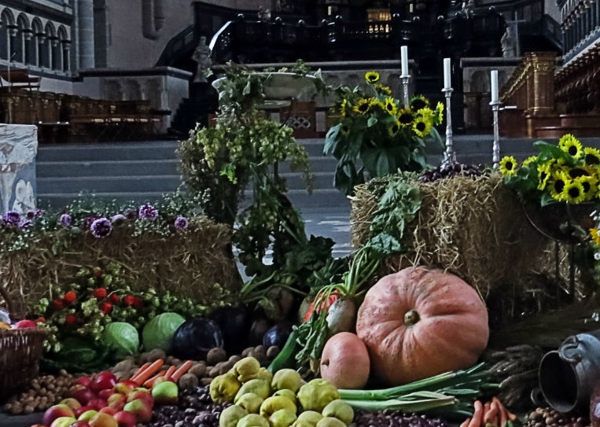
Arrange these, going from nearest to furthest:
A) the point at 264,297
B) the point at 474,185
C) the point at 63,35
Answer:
the point at 474,185 < the point at 264,297 < the point at 63,35

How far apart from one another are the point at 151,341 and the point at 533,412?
191 cm

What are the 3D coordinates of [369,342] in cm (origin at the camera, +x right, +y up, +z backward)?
(29, -53, -366)

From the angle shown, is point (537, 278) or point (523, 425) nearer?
point (523, 425)

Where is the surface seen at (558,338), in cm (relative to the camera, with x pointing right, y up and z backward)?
(105, -51, -358)

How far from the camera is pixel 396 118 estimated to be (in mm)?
4642

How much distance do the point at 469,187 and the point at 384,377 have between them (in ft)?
2.90

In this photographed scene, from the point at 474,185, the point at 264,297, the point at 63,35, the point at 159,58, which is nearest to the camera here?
the point at 474,185

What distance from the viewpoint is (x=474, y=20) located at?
77.6ft

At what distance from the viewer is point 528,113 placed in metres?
10.9

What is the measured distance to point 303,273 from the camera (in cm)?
467

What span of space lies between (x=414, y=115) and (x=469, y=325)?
1478 millimetres

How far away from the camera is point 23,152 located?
7.40m

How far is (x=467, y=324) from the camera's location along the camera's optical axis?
3563 mm

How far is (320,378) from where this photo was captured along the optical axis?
3602 millimetres

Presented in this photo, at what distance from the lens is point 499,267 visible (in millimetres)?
3927

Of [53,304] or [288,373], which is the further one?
[53,304]

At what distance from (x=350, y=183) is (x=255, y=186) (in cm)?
51

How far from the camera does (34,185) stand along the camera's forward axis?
7736 millimetres

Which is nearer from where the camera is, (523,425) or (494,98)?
(523,425)

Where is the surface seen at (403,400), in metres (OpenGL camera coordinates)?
(0.39, -0.70, -3.37)

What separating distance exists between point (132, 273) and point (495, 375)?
1937 millimetres

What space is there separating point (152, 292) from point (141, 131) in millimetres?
12891
